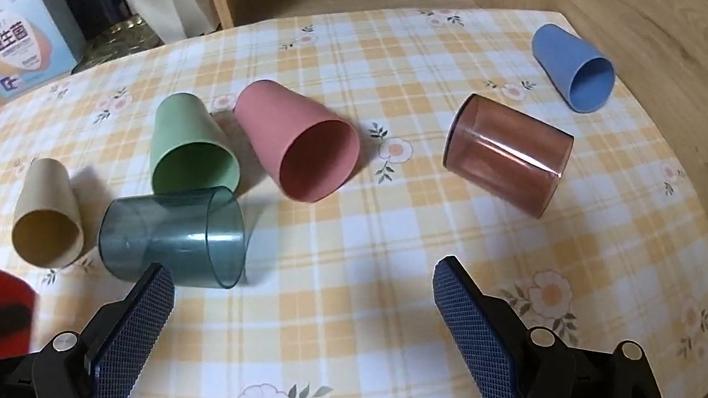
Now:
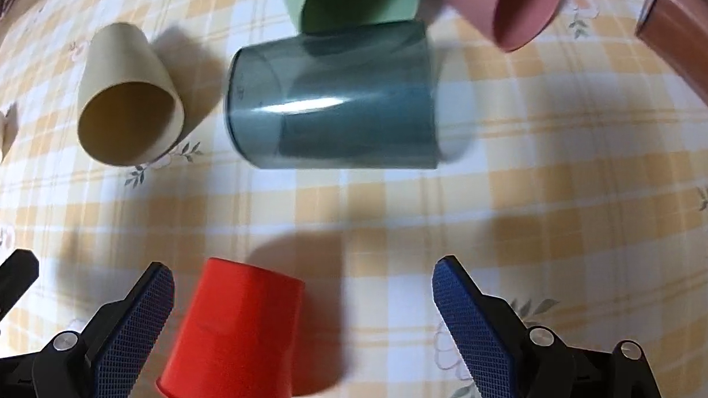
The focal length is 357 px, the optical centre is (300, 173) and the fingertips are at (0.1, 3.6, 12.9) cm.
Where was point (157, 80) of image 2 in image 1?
[69, 213]
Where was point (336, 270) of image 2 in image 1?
[168, 355]
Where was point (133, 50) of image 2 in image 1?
[56, 184]
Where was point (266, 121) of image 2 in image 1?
[127, 252]
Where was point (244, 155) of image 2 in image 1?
[112, 273]
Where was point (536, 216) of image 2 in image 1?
[315, 325]
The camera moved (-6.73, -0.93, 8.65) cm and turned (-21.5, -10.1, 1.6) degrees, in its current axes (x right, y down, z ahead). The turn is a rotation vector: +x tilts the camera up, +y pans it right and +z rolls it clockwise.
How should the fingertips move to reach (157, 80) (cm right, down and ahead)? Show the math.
Same point in image 1: (69, 213)
Lens distortion: too large to triangulate
Depth by eye ≈ 19.7 cm
Right of the camera ≈ -8.6 cm
Down from the camera ≈ -5.6 cm
From the fingertips = (right, down, depth) - fingertips = (-8.6, -5.6, 19.7) - (0.1, 3.6, 12.9) = (-8.7, -9.2, 6.8) cm
Would closing now pinch that exact spot? no
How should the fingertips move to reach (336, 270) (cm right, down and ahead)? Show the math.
Same point in image 1: (168, 355)
Lens distortion: too large to triangulate
Depth by eye ≈ 17.8 cm
Right of the camera = (x - centre x) * depth / focal length = (336 - 300) * 17.8 / 357 = 1.8 cm
Down from the camera = (y - centre y) * depth / focal length = (270 - 173) * 17.8 / 357 = 4.8 cm
From the fingertips = (right, down, depth) - fingertips = (1.8, 4.8, 17.8) - (0.1, 3.6, 12.9) = (1.7, 1.2, 4.9) cm
Would closing now pinch that exact spot? no
